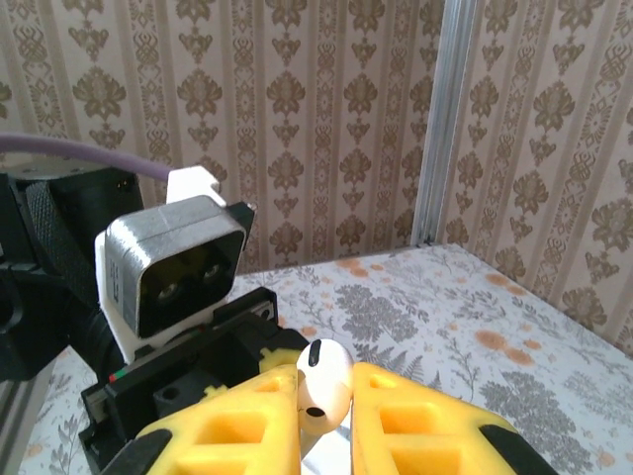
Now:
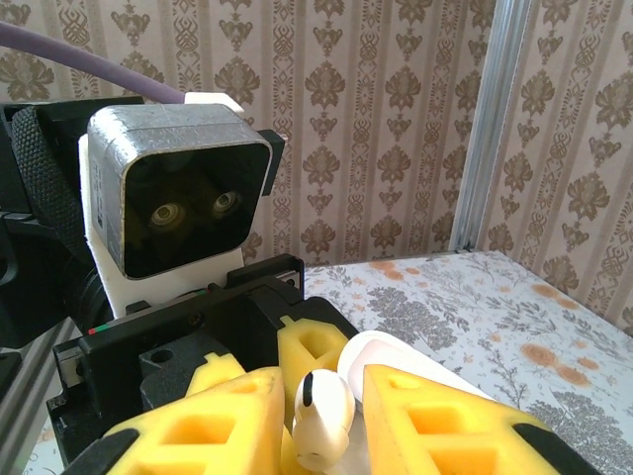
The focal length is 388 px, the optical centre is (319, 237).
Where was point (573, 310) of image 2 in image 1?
[521, 296]
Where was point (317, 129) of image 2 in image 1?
[280, 135]
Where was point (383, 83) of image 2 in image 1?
[341, 90]
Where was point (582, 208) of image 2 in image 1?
[526, 203]
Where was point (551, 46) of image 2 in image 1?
[494, 54]
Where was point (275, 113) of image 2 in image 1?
[238, 122]
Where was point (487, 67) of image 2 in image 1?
[438, 73]
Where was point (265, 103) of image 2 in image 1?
[228, 113]
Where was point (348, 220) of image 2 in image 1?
[314, 221]
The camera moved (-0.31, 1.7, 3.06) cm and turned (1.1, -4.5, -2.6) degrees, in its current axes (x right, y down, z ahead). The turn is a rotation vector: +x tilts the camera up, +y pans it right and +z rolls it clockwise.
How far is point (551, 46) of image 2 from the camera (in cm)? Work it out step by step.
In image 1: (494, 54)
Lens distortion: small
Without the rotation = (494, 54) rotated by (-1.1, 4.5, 2.6) degrees = (539, 65)
Disparity in y = 65 - 46 = 19 px
Pixels from centre = 65 - 237 = -172 px
Depth = (focal length * move down - pixels from centre * move ahead) / disparity = (388 * 1.7 - (-172) * 3.06) / 19 = (659.6 - (-526.32)) / 19 = 1185.92 / 19 = 62.4 cm
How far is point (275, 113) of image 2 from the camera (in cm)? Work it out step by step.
In image 1: (238, 122)
Lens distortion: small
Without the rotation = (238, 122) rotated by (-1.1, 4.5, 2.6) degrees = (275, 129)
Disparity in y = 129 - 113 = 16 px
Pixels from centre = 129 - 237 = -108 px
Depth = (focal length * move down - pixels from centre * move ahead) / disparity = (388 * 1.7 - (-108) * 3.06) / 16 = (659.6 - (-330.48)) / 16 = 990.08 / 16 = 61.9 cm
